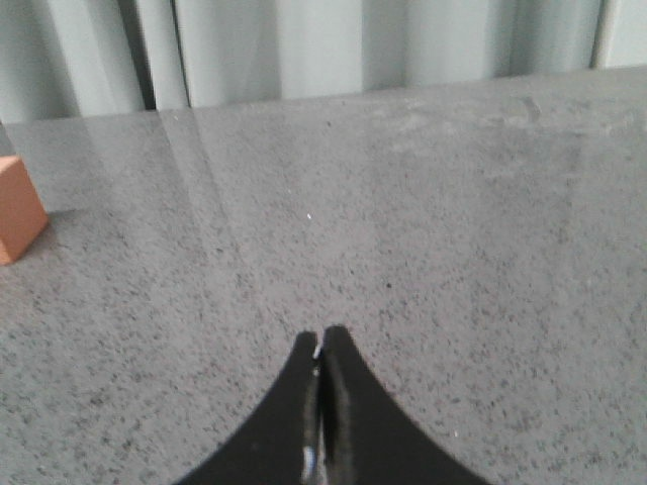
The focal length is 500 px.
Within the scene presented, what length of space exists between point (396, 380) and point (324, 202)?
190mm

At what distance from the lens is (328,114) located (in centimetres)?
58.7

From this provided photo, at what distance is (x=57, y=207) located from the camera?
1.428 ft

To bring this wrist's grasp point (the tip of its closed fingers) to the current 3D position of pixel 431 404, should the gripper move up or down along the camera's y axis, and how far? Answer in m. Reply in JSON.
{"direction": "down", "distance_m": 0.047}

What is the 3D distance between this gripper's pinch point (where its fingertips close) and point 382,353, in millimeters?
145

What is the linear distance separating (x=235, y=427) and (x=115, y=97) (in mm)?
547

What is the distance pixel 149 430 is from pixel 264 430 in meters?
0.18

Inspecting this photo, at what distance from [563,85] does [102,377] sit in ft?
1.89

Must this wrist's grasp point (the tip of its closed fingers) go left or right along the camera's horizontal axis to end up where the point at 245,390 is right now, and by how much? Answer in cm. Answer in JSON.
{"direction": "left", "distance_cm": 3.9}

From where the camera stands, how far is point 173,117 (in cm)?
62.6

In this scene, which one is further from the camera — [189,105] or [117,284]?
[189,105]

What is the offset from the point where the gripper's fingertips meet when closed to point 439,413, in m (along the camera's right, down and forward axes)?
(0.050, 0.049, 0.105)

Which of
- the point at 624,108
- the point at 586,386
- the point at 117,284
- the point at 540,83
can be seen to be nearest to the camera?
the point at 586,386

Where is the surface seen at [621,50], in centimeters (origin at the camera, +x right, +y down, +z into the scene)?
(37.4, -22.5, 62.4)

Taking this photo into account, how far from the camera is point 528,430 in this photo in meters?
0.21

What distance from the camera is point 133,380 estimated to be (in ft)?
0.84

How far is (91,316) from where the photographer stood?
0.30 meters

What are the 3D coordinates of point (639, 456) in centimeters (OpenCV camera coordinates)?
(12.5, 8.9, 19.6)

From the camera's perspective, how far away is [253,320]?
0.937 feet

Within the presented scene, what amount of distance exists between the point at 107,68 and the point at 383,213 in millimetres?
447

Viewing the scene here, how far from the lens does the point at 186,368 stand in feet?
0.85

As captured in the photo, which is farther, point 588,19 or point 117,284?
point 588,19

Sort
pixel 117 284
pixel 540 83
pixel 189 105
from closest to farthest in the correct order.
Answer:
pixel 117 284, pixel 540 83, pixel 189 105

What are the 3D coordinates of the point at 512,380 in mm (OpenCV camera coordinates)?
(89, 70, 234)

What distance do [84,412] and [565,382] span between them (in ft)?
0.74

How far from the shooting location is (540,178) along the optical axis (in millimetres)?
402
